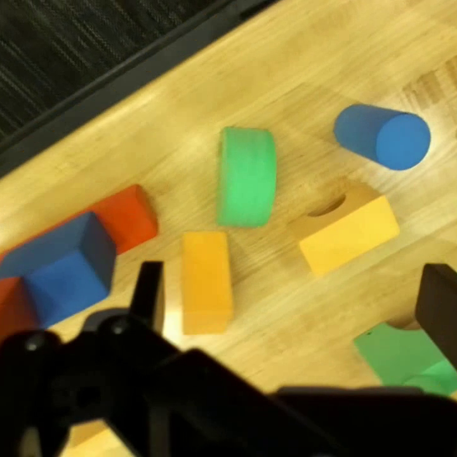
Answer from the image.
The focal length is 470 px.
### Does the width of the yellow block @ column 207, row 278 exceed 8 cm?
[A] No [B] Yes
A

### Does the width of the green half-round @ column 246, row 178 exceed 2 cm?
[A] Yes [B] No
A

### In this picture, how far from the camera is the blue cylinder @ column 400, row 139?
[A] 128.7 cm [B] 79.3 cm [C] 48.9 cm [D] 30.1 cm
D

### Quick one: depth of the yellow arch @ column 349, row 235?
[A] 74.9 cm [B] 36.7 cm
B

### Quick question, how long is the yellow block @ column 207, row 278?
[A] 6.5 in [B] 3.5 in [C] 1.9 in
B

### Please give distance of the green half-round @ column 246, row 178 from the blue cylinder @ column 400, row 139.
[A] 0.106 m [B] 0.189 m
A

